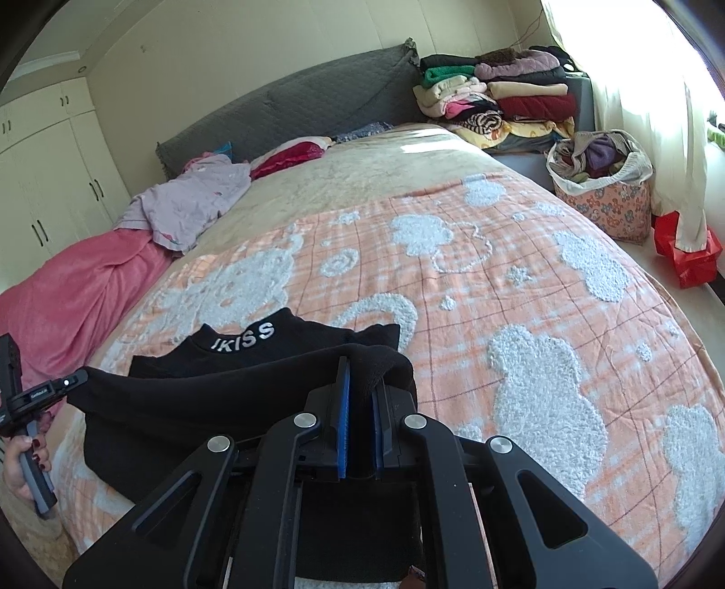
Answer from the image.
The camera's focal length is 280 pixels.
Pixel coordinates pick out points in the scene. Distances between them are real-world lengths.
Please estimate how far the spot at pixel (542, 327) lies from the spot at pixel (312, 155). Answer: approx 1.359m
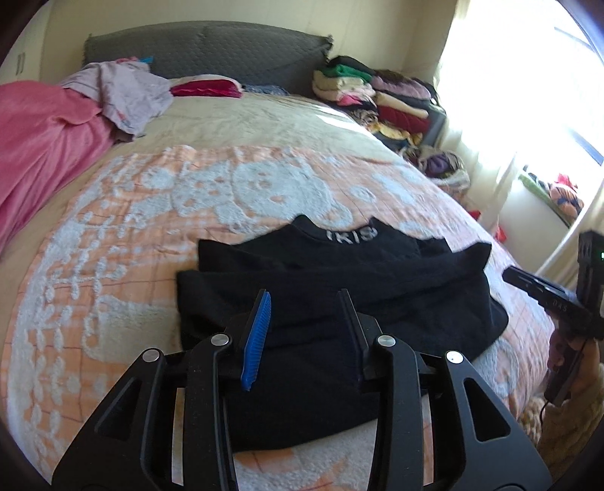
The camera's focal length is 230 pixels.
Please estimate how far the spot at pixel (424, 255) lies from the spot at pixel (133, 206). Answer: approx 0.470m
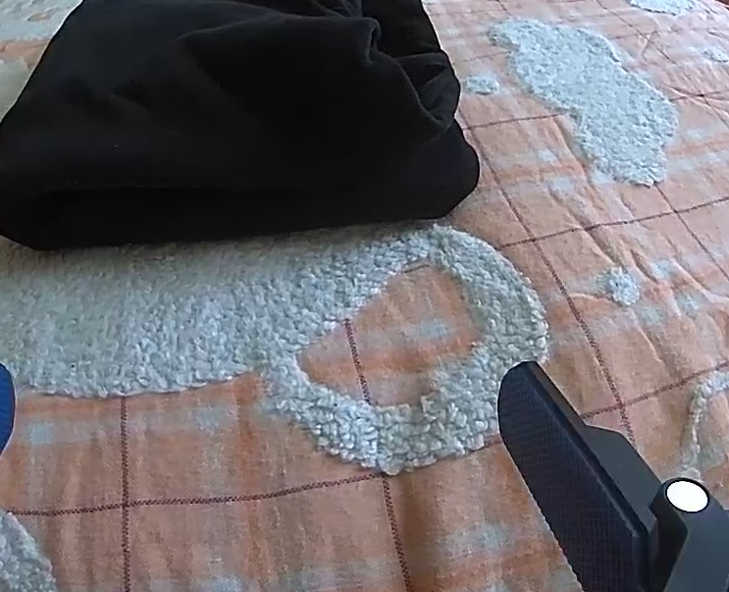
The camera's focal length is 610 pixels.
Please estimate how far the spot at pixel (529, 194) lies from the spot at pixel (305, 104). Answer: approx 0.102m
